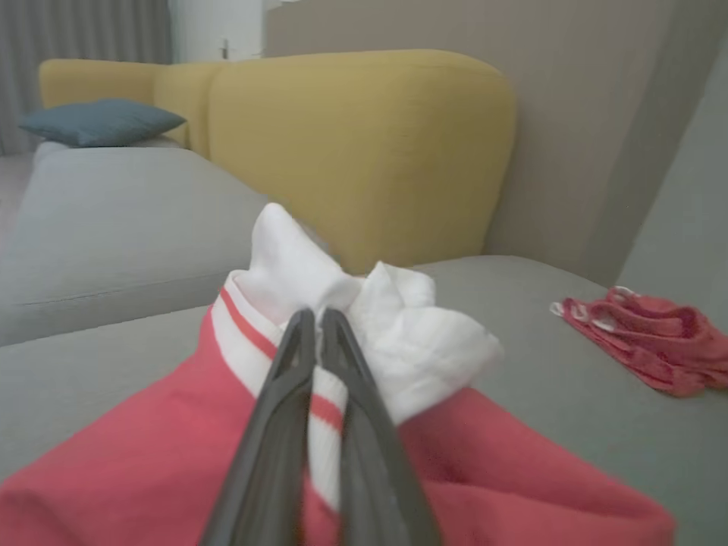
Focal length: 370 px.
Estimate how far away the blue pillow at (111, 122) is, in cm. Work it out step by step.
Real span ≈ 66.4 cm
Opposite edges: (19, 125), (185, 120)
Span in the image = sqrt((185 - 19)^2 + (125 - 120)^2) = 166 px
Distance from the camera = focal length * real span / span in the image = 370 * 66.4 / 166 = 148.0 cm
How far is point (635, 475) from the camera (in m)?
0.259
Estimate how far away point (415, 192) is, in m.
0.644
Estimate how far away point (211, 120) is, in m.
1.431
